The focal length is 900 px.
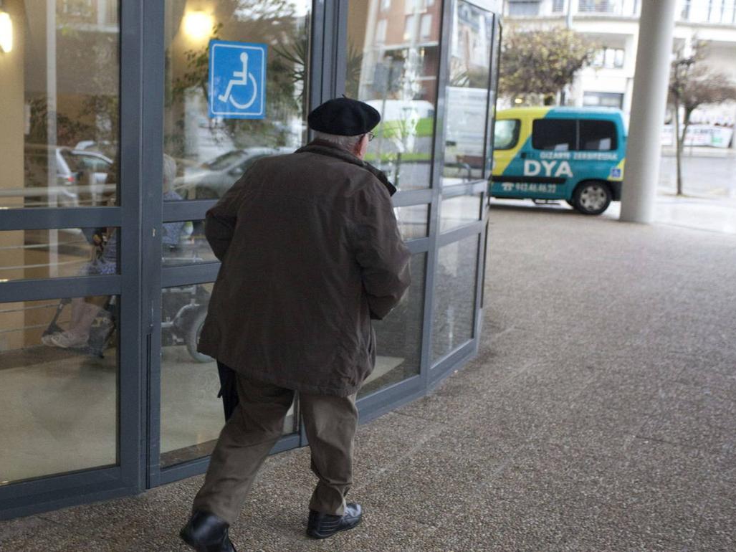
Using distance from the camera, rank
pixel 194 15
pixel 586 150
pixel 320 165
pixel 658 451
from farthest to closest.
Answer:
pixel 586 150, pixel 658 451, pixel 194 15, pixel 320 165

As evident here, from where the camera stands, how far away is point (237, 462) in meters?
3.15

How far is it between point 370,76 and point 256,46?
0.87 meters

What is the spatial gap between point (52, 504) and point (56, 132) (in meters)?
1.45

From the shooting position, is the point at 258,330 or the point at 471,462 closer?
the point at 258,330

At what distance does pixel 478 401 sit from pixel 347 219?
263 centimetres

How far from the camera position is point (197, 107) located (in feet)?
12.4

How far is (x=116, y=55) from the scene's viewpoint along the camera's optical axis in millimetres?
3426

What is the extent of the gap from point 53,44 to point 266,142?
1.05 metres

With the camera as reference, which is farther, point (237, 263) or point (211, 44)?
point (211, 44)

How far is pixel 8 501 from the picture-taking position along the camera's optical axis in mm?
3426

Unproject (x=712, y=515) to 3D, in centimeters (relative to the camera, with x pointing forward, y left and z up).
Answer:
(384, -146, -101)

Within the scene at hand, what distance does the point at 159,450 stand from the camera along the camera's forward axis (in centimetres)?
380

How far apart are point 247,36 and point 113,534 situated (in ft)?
7.00

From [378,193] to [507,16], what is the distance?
129 feet

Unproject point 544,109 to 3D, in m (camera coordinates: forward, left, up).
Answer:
(17.76, -3.45, 3.26)

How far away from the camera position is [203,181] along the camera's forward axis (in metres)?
3.86

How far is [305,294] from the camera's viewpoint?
2.99m

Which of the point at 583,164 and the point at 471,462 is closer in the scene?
the point at 471,462

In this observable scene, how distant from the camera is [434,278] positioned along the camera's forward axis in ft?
17.5

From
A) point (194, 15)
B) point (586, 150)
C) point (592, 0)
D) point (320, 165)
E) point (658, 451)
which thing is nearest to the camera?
point (320, 165)

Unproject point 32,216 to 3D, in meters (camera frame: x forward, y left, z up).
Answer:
(3.30, 1.23, 0.22)

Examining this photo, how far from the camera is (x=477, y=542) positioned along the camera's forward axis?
3.48 metres
